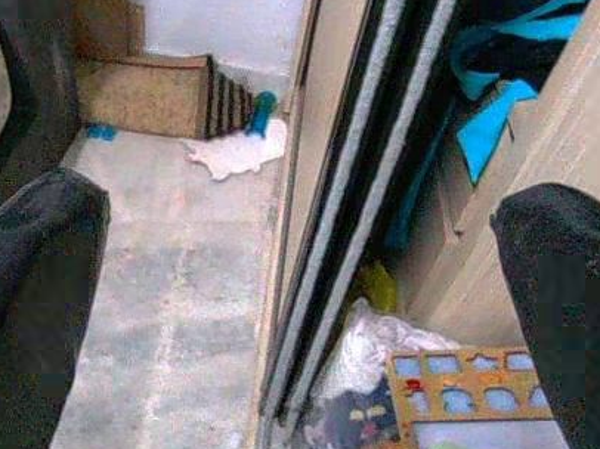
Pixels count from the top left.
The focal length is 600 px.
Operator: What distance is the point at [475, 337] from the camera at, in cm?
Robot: Roughly 72.1 centimetres.
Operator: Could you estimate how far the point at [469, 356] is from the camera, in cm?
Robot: Roughly 66.2 centimetres.
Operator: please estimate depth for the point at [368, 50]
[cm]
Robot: Roughly 48.4 centimetres.
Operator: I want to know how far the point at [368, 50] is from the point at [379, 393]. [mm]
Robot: Roughly 379 millimetres.
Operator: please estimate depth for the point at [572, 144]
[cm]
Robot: Roughly 51.2 centimetres.
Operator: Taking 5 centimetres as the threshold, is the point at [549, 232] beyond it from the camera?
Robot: Yes.
